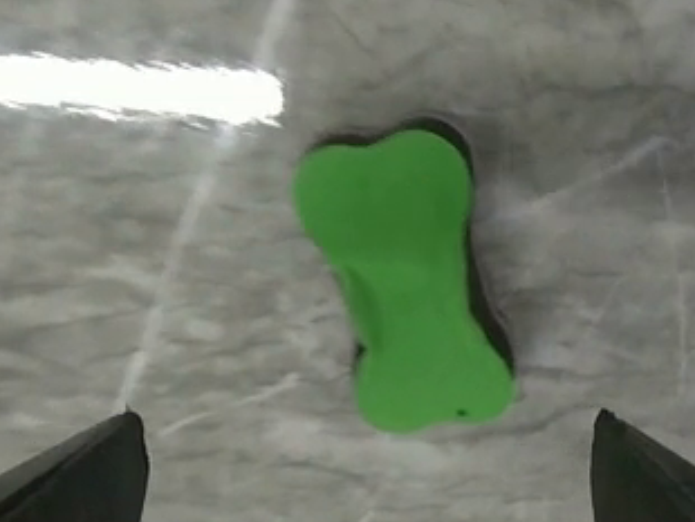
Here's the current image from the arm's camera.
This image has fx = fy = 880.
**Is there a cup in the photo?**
No, there is no cup in the photo.

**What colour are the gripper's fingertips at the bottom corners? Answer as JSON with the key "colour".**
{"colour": "black"}

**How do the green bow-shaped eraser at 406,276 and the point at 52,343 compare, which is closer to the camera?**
The green bow-shaped eraser at 406,276 sits closer.

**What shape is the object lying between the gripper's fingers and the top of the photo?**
It is shaped like a bone or bow, with wide rounded ends and a narrower middle.

